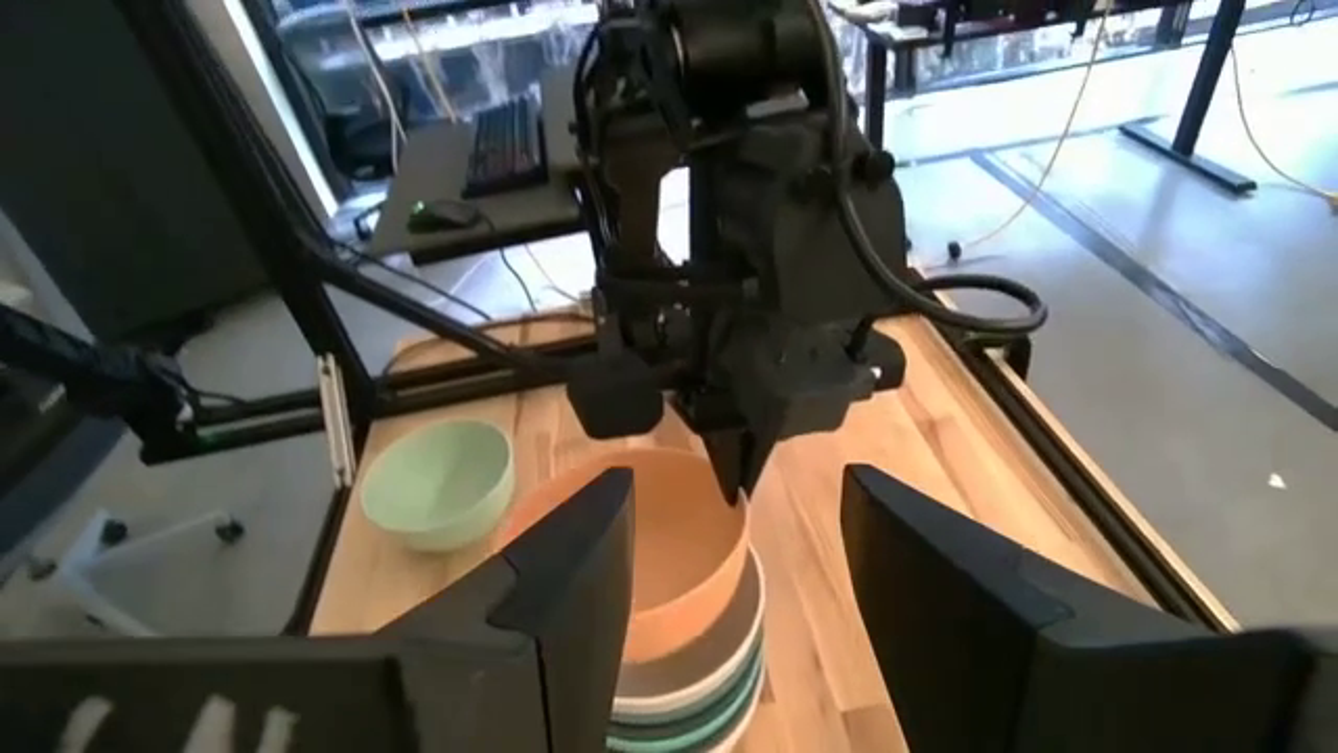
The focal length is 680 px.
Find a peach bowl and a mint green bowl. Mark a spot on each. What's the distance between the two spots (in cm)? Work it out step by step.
Peach bowl: at (690, 551), depth ≈ 40.0 cm
Mint green bowl: at (440, 484), depth ≈ 71.8 cm
Gap across the image ≈ 26.1 cm
Depth gap = 71.8 − 40.0 = 31.8 cm
Distance = √(gap across the image² + depth gap²) = √(26.1² + 31.8²) = 41.1 cm
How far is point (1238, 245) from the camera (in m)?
2.487
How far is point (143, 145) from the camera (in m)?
2.526
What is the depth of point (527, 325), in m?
0.987
